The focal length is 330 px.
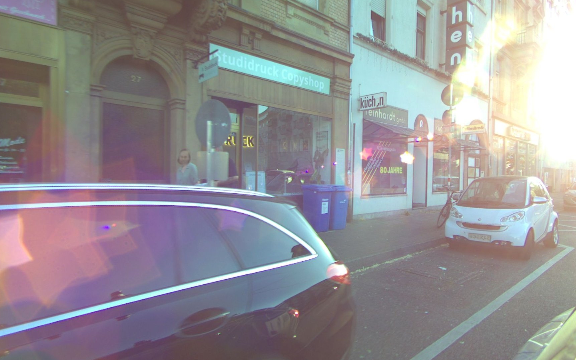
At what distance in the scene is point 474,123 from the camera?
1474 centimetres

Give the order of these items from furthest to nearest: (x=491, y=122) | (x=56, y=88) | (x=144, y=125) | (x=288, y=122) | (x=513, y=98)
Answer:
(x=513, y=98) → (x=491, y=122) → (x=288, y=122) → (x=144, y=125) → (x=56, y=88)

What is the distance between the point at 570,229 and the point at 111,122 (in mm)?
12130

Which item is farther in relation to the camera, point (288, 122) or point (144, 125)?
point (288, 122)

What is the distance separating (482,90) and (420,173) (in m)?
6.29

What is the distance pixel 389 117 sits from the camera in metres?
10.9

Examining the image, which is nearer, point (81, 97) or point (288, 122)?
point (81, 97)

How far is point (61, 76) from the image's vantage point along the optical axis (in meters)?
4.76

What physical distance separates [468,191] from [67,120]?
800 centimetres

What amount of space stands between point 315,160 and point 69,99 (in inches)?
237

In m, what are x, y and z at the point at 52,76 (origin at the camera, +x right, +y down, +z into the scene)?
(-3.45, -1.46, 4.69)

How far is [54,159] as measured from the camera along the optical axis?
4.73 meters

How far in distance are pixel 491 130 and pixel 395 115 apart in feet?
29.7

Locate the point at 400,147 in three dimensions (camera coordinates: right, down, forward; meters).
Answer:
(3.85, -1.08, 11.45)

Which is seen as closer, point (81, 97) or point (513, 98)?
point (81, 97)

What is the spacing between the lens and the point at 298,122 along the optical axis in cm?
1062

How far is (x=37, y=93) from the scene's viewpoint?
16.9ft

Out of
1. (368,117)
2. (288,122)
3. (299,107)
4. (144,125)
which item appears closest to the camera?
(144,125)

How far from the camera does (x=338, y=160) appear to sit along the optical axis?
9171mm

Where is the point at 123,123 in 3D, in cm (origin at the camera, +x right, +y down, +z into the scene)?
(-289, -95, 568)

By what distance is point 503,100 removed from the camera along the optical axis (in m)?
18.6

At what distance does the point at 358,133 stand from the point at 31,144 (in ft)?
25.7

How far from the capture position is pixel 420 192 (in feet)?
43.2
